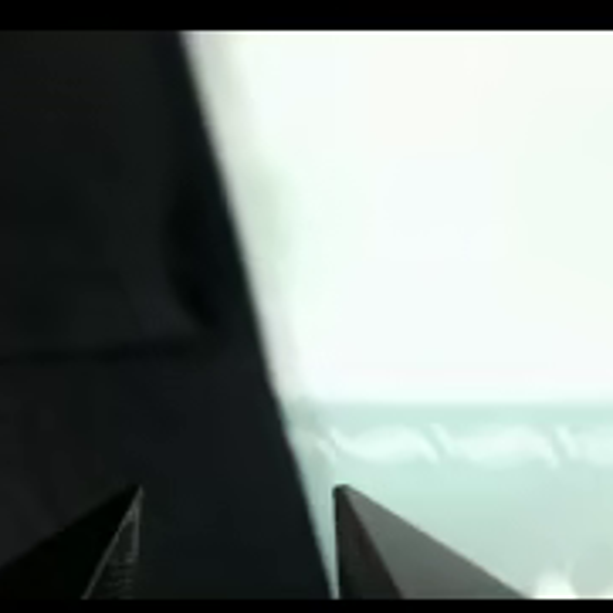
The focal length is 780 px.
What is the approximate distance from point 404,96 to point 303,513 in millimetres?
160

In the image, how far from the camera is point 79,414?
312 mm

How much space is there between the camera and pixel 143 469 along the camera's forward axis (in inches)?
12.34

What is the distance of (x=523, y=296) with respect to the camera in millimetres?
233

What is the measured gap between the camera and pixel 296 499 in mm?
296

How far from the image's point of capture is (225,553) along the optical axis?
0.321 metres

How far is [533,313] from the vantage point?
0.235 metres

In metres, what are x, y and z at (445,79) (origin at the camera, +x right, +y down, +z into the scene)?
(0.036, -0.060, 0.214)

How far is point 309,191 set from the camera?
239 millimetres

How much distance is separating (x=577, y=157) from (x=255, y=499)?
17.1 centimetres

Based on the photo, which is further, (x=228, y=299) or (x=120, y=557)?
(x=228, y=299)

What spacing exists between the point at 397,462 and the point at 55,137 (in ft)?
0.531

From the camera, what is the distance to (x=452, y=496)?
273 millimetres

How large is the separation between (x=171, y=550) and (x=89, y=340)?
0.105 metres

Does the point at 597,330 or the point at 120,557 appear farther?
the point at 597,330

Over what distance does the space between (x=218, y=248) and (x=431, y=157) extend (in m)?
0.075

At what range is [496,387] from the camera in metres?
0.249

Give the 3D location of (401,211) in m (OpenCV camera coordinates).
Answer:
(0.027, -0.028, 0.233)

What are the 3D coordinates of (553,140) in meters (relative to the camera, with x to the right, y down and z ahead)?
(0.064, -0.043, 0.213)

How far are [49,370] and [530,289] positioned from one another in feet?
0.612
